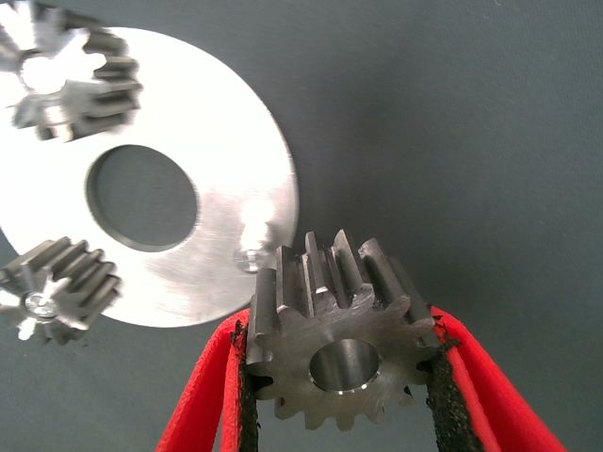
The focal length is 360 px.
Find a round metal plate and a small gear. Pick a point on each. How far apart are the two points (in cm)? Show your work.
Round metal plate: pixel (200, 115), depth ≈ 14.9 cm
Small gear: pixel (340, 336), depth ≈ 7.5 cm
Gap in the image plane ≈ 8.5 cm
Depth gap = 14.9 - 7.5 = 7.4 cm
Straight-line distance = √(gap in the image plane² + depth gap²) = √(8.5² + 7.4²) = 11.3 cm
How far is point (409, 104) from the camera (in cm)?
15.4
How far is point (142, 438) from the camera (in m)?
0.237
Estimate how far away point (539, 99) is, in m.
0.154
